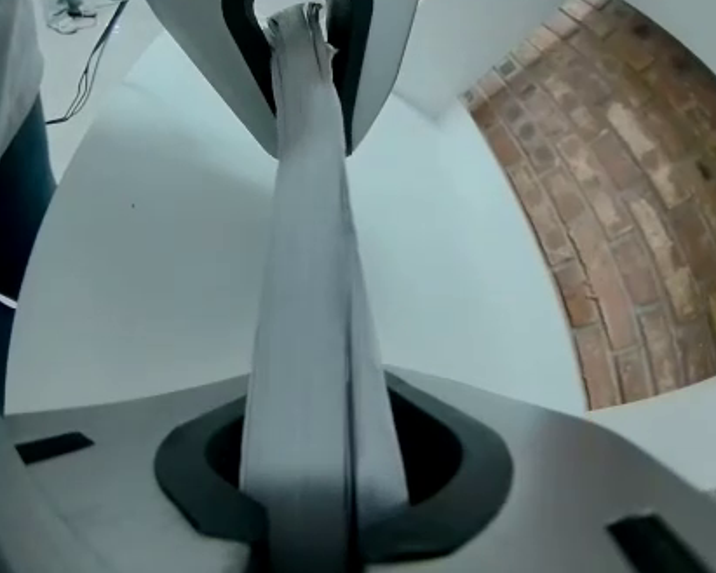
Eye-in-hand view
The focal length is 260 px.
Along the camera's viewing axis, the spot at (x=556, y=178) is 16.7 in out.
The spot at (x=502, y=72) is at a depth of 18.5 in.
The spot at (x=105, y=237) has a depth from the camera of 5.1 in.
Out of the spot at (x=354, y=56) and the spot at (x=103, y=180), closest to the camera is the spot at (x=354, y=56).
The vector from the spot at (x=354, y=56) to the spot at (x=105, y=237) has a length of 7.4 in.
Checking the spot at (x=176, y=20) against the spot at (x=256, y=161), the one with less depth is the spot at (x=176, y=20).
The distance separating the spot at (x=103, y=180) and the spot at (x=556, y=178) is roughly 26.4 in.
